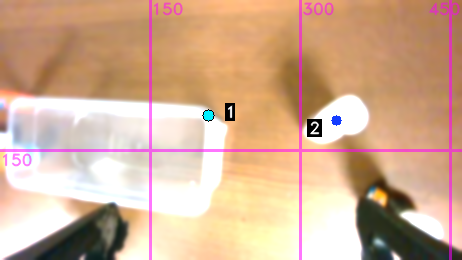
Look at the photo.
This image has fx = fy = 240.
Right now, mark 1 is 20cm from the gripper tips.
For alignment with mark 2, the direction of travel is right.
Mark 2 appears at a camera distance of 23cm.
